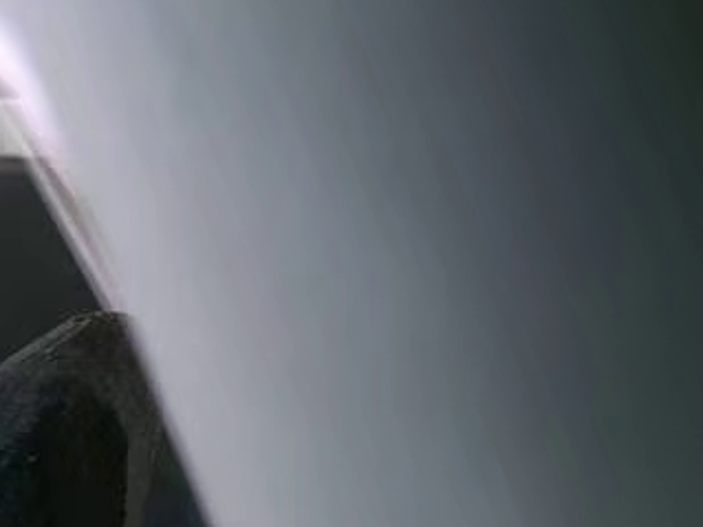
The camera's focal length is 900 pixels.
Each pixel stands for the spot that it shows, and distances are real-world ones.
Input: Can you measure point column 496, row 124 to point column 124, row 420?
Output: Measured point to point, point column 496, row 124 and point column 124, row 420 are 4.9 cm apart.
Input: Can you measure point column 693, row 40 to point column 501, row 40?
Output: Measured point to point, point column 693, row 40 and point column 501, row 40 are 1.0 cm apart.
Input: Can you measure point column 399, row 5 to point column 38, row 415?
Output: Measured point to point, point column 399, row 5 and point column 38, row 415 are 4.4 cm apart.
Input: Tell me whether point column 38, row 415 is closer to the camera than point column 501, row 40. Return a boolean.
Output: False
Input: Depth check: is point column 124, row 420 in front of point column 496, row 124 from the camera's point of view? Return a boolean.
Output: False
